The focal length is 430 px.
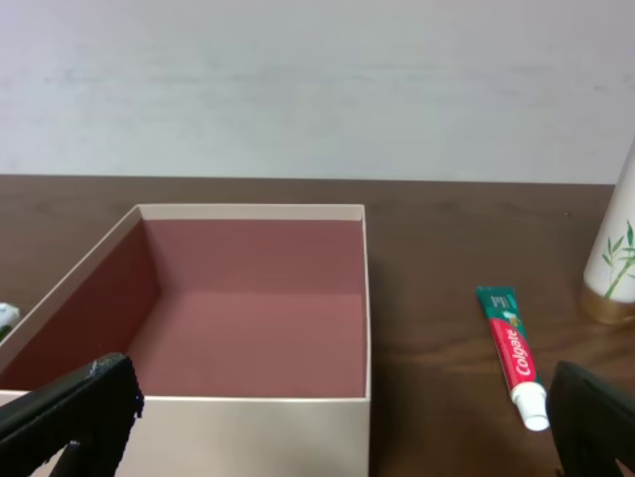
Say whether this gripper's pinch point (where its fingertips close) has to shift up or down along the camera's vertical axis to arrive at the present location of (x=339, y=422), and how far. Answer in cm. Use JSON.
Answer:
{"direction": "down", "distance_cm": 5.0}

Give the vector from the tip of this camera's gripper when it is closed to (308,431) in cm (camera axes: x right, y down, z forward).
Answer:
(-0.8, 5.7, 11.0)

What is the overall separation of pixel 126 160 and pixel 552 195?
0.602 meters

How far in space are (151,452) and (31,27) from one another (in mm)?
575

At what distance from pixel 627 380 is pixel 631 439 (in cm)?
29.7

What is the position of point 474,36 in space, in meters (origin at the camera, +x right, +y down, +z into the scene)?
(0.184, -0.236, 0.491)

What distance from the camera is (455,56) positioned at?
1.657ft

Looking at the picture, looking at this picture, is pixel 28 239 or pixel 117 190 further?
pixel 117 190

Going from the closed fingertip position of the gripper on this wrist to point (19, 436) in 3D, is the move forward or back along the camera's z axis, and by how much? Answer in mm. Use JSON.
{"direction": "back", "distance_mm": 28}

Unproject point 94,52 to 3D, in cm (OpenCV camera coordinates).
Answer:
(-28.7, -24.0, 56.2)

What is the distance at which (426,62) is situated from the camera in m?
0.513

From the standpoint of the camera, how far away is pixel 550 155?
1.821 feet

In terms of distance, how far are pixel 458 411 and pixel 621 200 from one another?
0.194m

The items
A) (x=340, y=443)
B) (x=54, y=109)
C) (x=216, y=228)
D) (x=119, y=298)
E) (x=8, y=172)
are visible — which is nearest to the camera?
(x=340, y=443)

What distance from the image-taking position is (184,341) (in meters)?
0.350

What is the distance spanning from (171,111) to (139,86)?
5.0 cm

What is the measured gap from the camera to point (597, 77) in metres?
0.496

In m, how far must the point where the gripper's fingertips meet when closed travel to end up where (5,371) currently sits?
0.216

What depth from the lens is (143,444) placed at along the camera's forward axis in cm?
22.2

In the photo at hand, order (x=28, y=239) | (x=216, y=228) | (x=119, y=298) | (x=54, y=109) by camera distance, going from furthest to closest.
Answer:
(x=54, y=109) > (x=28, y=239) > (x=216, y=228) > (x=119, y=298)

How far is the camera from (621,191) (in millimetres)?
303

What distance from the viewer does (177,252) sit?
0.381 meters

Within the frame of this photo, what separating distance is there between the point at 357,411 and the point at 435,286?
229 mm

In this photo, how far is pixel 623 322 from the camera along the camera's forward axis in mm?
343

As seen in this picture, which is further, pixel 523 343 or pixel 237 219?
pixel 237 219

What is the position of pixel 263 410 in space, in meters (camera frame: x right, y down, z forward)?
(-0.025, 0.079, 0.199)

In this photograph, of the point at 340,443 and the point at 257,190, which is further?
the point at 257,190
